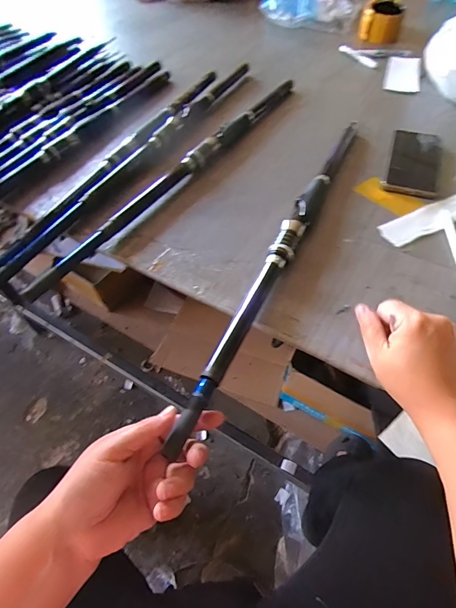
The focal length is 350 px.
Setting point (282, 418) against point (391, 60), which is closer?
point (391, 60)

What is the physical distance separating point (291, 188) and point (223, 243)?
0.504 feet

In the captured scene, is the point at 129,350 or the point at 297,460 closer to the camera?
the point at 297,460

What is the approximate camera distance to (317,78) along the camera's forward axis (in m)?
0.751

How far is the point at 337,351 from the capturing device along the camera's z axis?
0.353 metres

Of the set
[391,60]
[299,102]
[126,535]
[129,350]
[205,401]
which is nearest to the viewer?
[126,535]

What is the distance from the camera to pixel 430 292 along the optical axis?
39.7 cm

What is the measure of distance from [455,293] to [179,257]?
1.047ft

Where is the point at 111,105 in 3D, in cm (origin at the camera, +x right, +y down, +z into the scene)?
(-21.7, -36.9, 65.8)

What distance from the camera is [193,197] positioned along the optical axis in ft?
1.705

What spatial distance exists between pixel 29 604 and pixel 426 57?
983 millimetres

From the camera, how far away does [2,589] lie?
0.242 meters

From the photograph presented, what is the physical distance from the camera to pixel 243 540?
3.051 ft

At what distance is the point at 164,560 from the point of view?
89.9 cm

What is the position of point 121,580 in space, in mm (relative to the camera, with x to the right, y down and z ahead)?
(-158, 411, 528)

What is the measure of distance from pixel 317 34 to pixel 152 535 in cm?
136.1

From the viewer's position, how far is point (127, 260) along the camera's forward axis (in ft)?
1.465

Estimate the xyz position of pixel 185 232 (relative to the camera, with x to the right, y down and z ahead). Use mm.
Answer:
(-56, -95, 469)

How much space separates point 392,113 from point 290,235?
1.403 ft

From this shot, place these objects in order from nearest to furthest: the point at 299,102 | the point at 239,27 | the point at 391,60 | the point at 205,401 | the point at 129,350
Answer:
the point at 205,401, the point at 299,102, the point at 391,60, the point at 239,27, the point at 129,350

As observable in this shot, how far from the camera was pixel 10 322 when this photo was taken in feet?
4.292

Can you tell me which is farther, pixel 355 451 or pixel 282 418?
pixel 282 418

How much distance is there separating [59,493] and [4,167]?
1.634 feet
